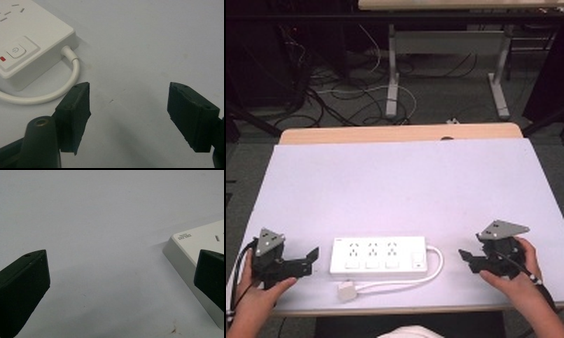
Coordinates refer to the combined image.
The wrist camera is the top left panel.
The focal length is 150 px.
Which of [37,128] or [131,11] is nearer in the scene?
[37,128]

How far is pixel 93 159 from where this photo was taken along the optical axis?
0.415 feet

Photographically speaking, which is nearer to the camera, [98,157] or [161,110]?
[98,157]

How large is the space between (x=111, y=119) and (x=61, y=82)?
2.56 inches

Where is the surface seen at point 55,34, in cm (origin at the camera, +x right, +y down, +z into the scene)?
(-5.9, -5.3, 16.1)

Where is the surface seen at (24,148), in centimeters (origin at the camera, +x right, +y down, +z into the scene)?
(-3.1, 2.3, 5.4)

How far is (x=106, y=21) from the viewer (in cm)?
21.0

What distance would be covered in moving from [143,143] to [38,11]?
183 millimetres

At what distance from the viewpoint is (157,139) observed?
13.6cm

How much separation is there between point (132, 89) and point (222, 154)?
4.07 inches

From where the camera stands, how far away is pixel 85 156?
12.7 centimetres

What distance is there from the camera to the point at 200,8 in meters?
0.233

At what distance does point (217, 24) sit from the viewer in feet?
0.709

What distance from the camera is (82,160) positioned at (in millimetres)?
126

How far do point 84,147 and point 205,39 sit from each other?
0.201m

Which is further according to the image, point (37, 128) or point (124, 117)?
point (124, 117)

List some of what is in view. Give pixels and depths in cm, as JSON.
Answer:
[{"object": "power button", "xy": [17, 49], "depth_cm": 14.6}]

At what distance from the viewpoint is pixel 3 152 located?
6.1cm
